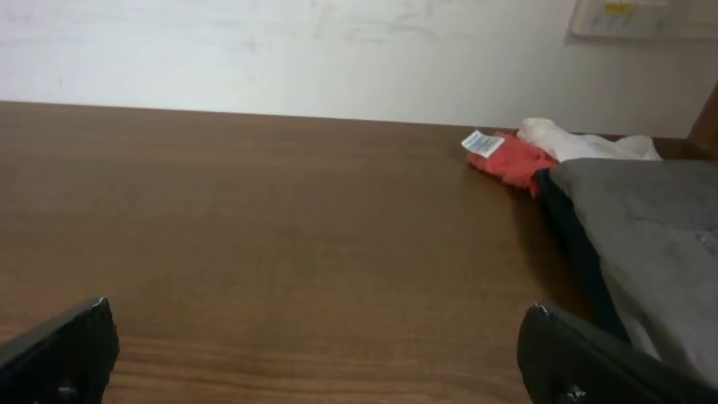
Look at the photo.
Prompt: Which way must you shift to be aligned with the grey garment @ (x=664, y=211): left or right?
Response: Right

Prompt: If the end effector travels 10 cm straight along where it's pointed, does it stop short of the grey garment? Answer yes or no.
Response: Yes

